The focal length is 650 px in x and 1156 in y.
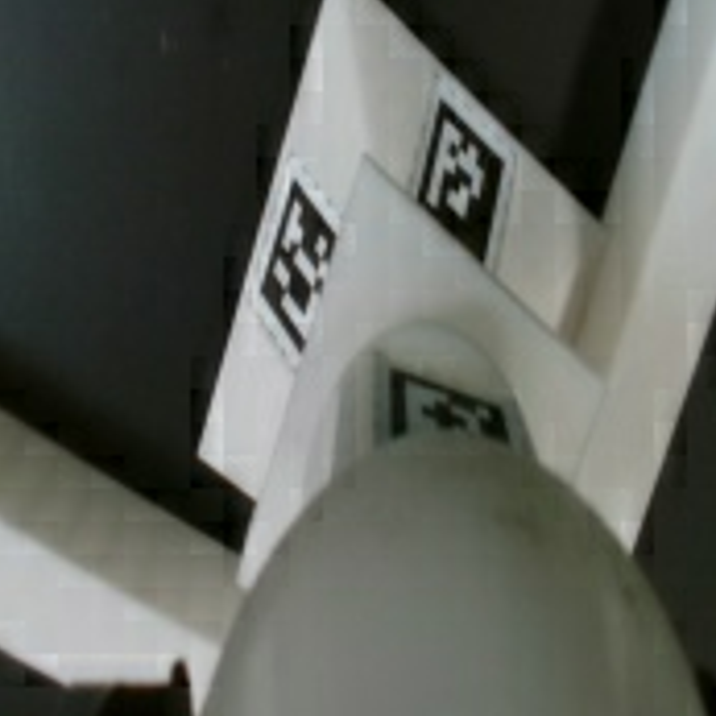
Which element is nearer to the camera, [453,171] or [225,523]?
[453,171]

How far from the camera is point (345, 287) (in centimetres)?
12.4

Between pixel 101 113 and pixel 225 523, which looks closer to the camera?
pixel 101 113

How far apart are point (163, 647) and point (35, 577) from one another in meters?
0.03

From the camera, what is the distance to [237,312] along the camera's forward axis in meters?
0.18

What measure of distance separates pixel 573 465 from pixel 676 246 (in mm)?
51

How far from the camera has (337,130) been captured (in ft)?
0.55

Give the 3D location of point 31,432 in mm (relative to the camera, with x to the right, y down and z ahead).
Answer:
(-91, 12, 188)

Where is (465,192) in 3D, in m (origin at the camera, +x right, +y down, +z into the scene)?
(0.028, -0.024, 0.167)

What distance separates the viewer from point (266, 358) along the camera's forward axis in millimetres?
179

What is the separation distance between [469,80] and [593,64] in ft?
0.11

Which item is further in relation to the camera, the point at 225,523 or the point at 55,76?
the point at 225,523

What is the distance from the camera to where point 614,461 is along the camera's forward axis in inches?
6.54

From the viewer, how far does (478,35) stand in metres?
0.18

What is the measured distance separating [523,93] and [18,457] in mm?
147

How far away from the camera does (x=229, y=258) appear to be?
18.8 cm

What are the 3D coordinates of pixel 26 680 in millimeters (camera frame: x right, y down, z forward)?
(-103, 57, 210)

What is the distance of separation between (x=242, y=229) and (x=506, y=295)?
0.09 metres

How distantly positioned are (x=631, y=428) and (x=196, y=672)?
11.9 cm

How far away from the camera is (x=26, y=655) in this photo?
173 millimetres

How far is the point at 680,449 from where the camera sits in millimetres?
200
